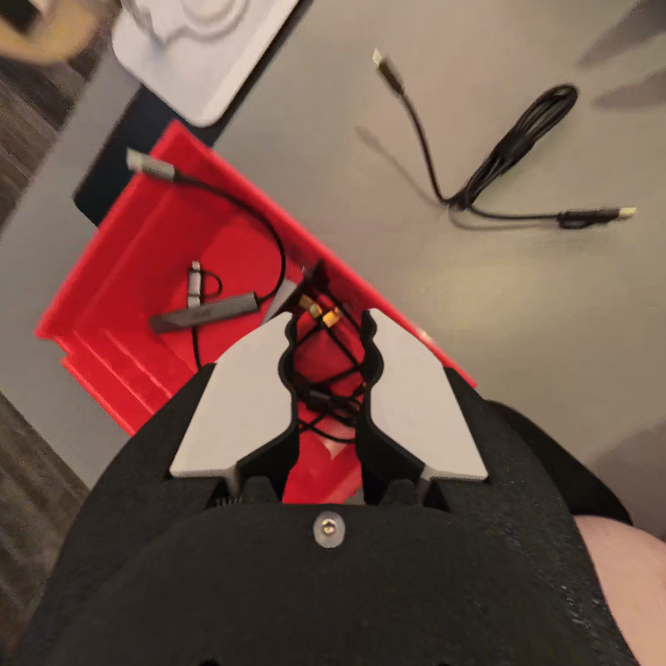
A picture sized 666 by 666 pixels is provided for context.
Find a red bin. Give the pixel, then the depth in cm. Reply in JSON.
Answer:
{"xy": [126, 288], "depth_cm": 26.8}

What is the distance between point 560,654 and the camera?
3.7 centimetres

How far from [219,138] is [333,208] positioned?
152 mm

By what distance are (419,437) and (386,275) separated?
0.23 metres

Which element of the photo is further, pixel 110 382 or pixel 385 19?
pixel 385 19

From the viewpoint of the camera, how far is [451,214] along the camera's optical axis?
0.27m

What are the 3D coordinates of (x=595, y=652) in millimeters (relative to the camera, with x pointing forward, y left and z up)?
(40, -38, -46)

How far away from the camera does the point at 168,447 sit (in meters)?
0.07

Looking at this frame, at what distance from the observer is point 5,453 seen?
138.1 centimetres

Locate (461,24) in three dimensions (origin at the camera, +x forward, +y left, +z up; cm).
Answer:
(25.6, -11.8, 28.2)

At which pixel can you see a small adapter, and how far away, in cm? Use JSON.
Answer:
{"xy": [196, 284], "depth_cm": 30.6}

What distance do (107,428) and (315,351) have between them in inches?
11.40

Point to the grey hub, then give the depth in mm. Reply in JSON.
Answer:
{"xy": [205, 316], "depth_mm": 300}

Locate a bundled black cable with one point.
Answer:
(522,144)

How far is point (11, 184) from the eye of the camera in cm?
126.8

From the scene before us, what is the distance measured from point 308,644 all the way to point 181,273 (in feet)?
1.10

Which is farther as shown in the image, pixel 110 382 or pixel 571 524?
pixel 110 382

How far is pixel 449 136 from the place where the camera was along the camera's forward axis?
0.26 meters

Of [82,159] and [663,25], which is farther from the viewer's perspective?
[82,159]

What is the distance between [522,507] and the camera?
0.06 metres

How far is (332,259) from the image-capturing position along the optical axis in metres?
0.19
